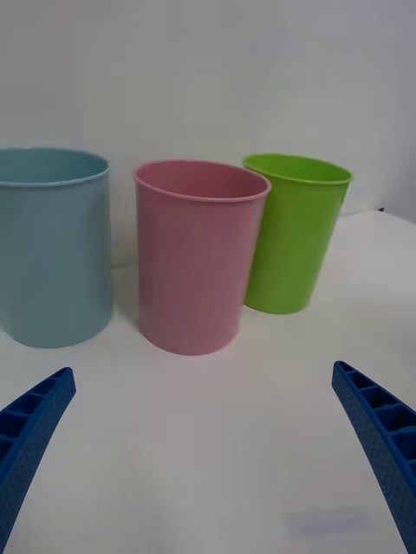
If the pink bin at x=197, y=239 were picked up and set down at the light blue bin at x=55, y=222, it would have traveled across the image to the left.
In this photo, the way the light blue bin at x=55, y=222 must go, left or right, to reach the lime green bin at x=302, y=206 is right.
